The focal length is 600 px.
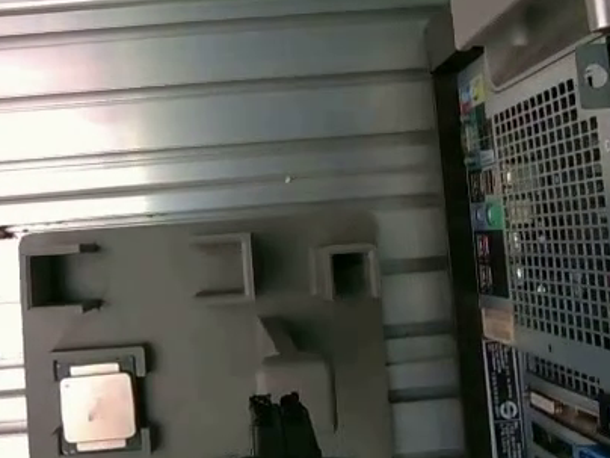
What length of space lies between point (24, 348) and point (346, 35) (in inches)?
10.89

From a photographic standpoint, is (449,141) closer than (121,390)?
No

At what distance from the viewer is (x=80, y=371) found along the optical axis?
33.6 cm

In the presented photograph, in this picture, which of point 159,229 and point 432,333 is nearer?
point 159,229

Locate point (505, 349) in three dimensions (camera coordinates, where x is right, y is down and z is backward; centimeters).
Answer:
(10.9, 6.6, -34.5)

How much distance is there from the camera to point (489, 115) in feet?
1.089

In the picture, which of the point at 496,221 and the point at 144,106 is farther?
the point at 144,106

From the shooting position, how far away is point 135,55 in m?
0.363

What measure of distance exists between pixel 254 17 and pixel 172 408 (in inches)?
9.69

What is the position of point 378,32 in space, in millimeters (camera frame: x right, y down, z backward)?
(45, -124, -381)

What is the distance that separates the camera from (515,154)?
309mm

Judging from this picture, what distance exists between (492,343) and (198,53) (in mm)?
249

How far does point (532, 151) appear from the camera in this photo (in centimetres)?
29.5

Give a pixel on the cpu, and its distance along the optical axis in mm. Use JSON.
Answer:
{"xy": [97, 408], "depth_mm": 335}

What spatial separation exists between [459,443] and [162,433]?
181 mm

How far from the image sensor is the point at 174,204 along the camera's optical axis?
364 millimetres

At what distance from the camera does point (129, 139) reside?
0.361 m

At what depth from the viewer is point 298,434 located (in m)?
0.141
